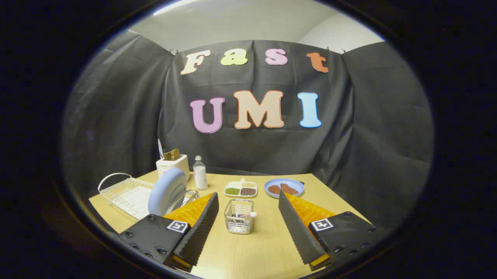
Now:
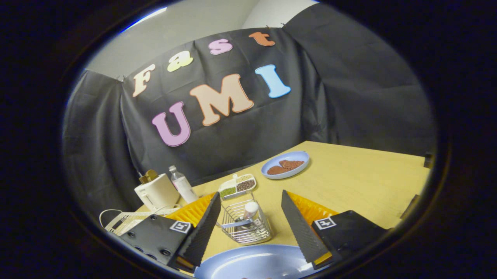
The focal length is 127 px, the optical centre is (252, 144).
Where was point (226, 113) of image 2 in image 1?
[257, 124]
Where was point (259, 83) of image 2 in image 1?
[296, 107]
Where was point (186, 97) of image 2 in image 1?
[229, 96]
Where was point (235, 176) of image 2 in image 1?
[242, 180]
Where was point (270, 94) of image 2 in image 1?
[301, 122]
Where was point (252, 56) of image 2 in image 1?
[301, 78]
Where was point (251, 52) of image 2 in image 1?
[302, 74]
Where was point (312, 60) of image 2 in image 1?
[353, 101]
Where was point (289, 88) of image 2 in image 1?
[320, 122]
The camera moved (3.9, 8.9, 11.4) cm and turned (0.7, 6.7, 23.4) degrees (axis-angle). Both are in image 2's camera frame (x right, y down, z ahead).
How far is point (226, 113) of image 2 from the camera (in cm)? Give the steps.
Same point in image 1: (257, 124)
Lens distortion: too large to triangulate
Depth ≈ 77.2 cm
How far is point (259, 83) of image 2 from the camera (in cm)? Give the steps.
Same point in image 1: (296, 107)
Lens distortion: too large to triangulate
Depth ≈ 75.8 cm
